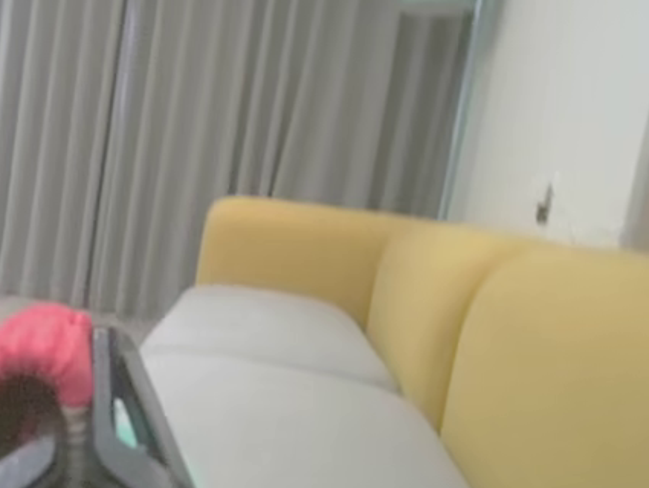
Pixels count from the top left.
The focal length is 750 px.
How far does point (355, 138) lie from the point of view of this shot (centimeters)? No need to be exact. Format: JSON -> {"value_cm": 370}
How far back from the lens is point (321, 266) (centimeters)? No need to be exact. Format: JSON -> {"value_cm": 277}
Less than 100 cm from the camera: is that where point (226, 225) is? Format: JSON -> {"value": false}
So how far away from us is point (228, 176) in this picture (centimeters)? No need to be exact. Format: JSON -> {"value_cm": 367}
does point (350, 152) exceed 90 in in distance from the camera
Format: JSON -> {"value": true}
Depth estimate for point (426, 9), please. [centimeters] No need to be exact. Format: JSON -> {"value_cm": 323}
